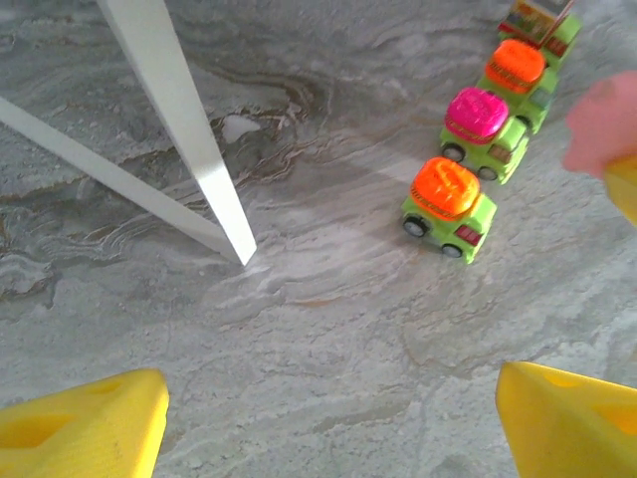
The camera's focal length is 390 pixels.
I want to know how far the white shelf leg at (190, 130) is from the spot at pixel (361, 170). I'd say 139 mm.
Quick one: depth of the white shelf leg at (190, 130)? Somewhere near 100 mm.
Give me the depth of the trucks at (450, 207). The depth is 185 mm.
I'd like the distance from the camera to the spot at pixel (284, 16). 264 mm.
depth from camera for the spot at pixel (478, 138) It's roughly 210 mm from the lens.
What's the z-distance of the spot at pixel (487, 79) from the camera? That's 231 mm.
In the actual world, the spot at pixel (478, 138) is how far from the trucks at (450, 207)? Somewhere around 52 mm.
